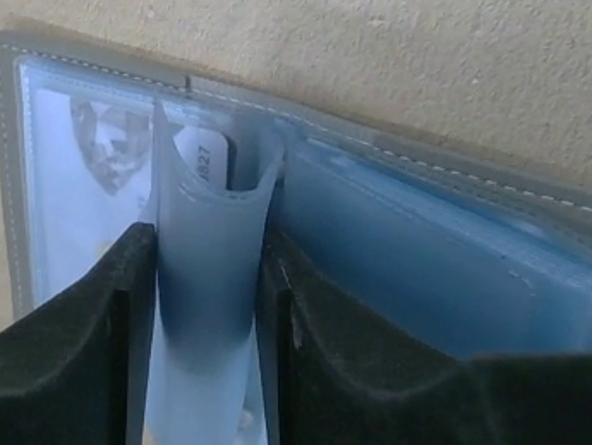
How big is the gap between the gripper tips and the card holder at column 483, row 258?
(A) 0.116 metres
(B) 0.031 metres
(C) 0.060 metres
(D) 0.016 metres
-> C
